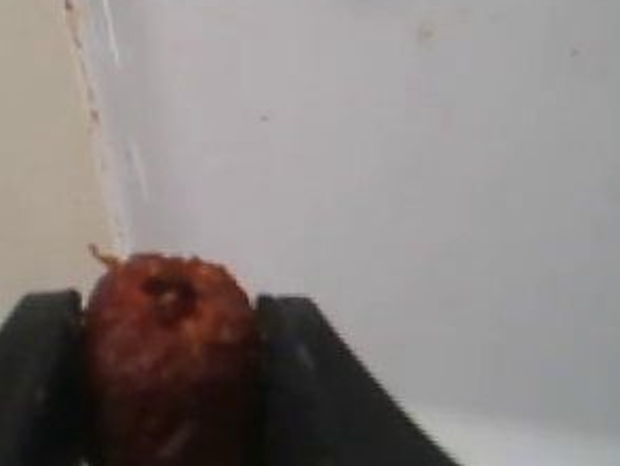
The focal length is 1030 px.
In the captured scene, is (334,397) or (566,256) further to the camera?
(566,256)

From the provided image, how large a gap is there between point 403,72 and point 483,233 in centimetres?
3.2

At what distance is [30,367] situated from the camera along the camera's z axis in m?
0.096

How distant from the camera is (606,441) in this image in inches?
7.83

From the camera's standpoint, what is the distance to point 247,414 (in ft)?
0.360

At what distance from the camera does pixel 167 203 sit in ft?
0.755

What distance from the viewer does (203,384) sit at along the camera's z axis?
106 mm

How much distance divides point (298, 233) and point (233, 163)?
0.065ft

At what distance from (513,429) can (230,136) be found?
7.7 cm

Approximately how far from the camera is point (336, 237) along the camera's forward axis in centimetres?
21.2

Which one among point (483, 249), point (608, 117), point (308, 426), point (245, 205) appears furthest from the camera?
point (245, 205)

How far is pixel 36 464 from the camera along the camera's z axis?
0.291ft

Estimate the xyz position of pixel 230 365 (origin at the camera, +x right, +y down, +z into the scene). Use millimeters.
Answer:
(-8, 13, 108)

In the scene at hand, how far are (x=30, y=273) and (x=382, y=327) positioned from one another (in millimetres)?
102

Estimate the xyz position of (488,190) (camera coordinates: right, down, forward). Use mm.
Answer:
(31, -8, 192)

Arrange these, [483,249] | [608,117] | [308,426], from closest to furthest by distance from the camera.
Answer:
[308,426], [608,117], [483,249]

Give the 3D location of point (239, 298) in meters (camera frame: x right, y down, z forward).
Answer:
(-0.008, 0.007, 0.116)

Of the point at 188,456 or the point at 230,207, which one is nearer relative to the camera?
the point at 188,456

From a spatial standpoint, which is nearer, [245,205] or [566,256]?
[566,256]

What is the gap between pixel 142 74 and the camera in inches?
8.67

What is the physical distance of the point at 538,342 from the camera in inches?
7.80
